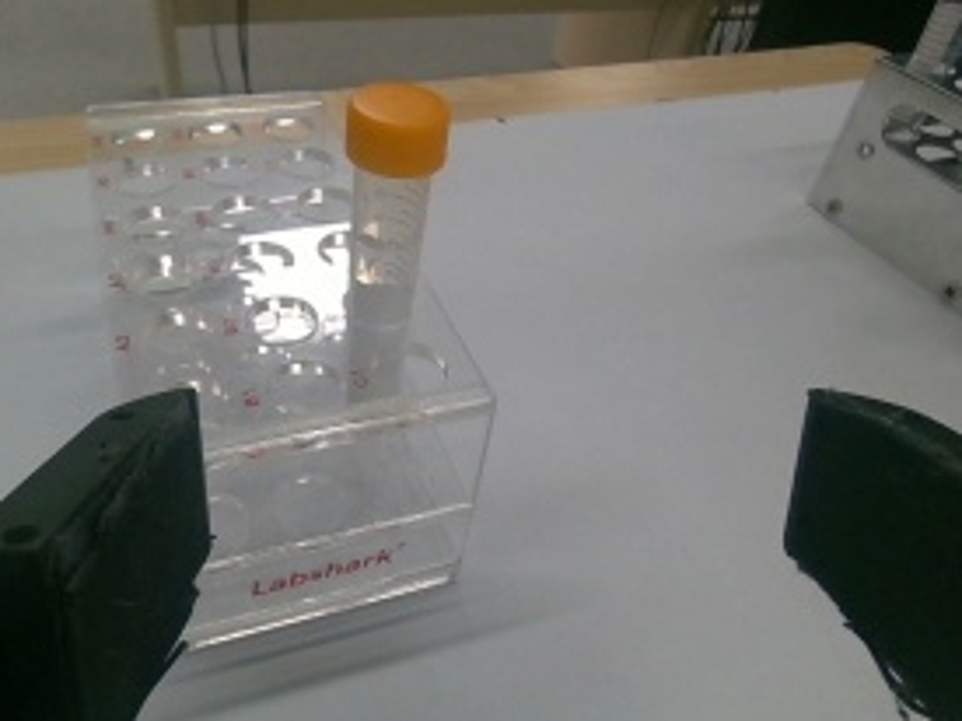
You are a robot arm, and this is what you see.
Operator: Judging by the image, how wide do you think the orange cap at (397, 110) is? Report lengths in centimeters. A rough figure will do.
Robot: 2 cm
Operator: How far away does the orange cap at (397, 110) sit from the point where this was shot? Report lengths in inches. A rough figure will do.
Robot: 6 in
